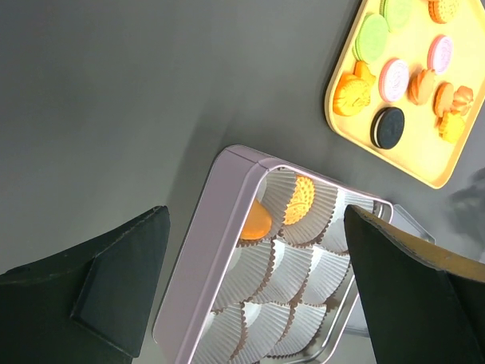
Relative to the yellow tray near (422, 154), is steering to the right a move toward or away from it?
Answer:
Toward.
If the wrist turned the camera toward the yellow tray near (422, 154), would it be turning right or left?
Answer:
Right.
